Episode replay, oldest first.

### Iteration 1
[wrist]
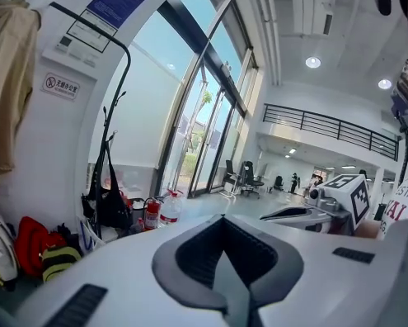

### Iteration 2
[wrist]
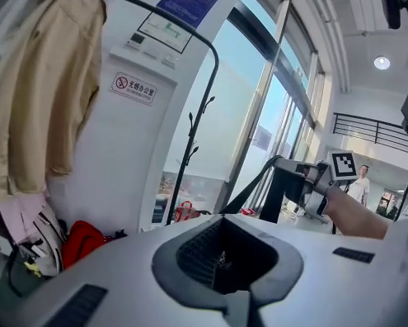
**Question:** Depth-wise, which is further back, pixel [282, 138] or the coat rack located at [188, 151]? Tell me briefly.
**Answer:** Farther: pixel [282, 138]

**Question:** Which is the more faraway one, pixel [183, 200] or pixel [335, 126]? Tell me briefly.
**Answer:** Looks like pixel [335, 126].

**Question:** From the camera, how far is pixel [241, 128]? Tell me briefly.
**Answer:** Roughly 5.0ft.

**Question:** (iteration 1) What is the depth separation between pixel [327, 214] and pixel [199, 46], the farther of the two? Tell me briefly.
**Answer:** Depth difference is 4.5ft.

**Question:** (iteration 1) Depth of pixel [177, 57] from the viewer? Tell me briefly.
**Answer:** I'd say 4.7ft.

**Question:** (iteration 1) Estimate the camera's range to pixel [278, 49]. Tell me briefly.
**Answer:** The depth is 8.4ft.

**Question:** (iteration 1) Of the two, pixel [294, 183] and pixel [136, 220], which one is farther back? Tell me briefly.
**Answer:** Pixel [294, 183] is the more distant one.

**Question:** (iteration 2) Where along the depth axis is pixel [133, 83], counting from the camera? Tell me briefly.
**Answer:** Estimated at 2.0ft.

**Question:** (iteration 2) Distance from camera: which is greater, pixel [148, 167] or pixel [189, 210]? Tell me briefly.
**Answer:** Pixel [189, 210] is the farther one.

